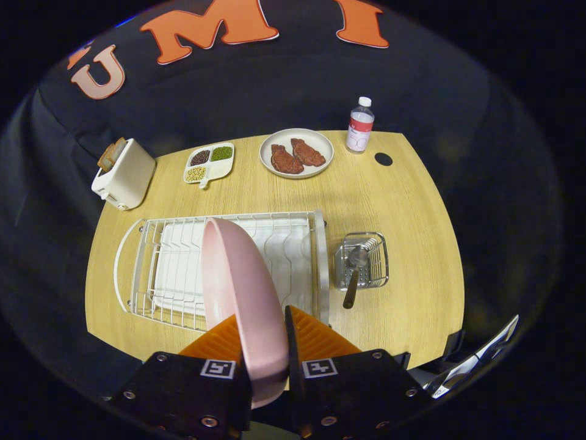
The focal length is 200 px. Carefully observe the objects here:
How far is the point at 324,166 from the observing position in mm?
472

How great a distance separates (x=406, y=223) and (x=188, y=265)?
1.669ft

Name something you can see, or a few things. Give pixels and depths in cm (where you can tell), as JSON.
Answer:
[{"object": "spoon", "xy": [353, 274]}, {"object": "pale pink plate", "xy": [243, 287], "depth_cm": 9.0}, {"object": "light wood-grain tabletop", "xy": [409, 201], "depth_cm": 44.3}, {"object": "cream toaster", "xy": [125, 173], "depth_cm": 40.0}, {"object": "white wire dish rack", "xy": [292, 234]}]

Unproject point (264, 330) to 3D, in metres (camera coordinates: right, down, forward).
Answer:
(-0.012, 0.059, 0.080)

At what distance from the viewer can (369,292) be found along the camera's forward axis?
0.348 metres

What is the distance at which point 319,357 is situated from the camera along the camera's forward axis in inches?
2.85

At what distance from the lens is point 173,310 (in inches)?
13.53

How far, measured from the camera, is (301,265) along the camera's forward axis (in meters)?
0.378

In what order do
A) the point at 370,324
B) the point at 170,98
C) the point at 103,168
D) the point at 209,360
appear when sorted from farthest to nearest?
the point at 170,98, the point at 103,168, the point at 370,324, the point at 209,360

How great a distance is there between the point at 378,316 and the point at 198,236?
0.434 meters

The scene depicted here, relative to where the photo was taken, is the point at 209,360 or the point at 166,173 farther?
the point at 166,173

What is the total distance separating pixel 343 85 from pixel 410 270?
572 mm

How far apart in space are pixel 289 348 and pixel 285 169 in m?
0.465

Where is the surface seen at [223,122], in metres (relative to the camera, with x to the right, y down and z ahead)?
(-0.221, -0.379, 0.567)

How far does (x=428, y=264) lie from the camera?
365 millimetres

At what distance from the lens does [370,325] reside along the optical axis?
316mm

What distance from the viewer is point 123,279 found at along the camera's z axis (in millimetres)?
377

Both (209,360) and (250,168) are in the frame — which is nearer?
(209,360)
